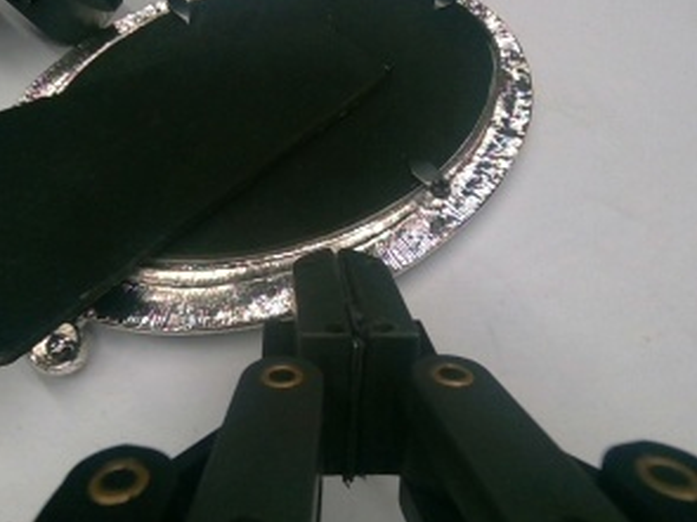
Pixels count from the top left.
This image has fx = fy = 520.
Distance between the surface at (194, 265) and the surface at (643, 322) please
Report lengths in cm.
11.2 cm.
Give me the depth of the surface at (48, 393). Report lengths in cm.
10.4 cm.
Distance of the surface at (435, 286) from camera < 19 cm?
Yes.
